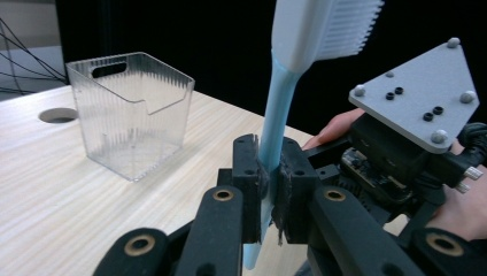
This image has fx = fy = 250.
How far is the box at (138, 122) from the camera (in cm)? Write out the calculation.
Real size: about 15.2 cm
Endpoints: (127, 54), (147, 172)
Apparent size = sqrt((147 - 127)^2 + (172 - 54)^2) = 120 px
Distance = focal length * real size / apparent size = 250 * 15.2 / 120 = 31.7 cm
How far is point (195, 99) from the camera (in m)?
0.52
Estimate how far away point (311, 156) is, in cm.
18.5
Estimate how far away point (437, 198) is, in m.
0.15
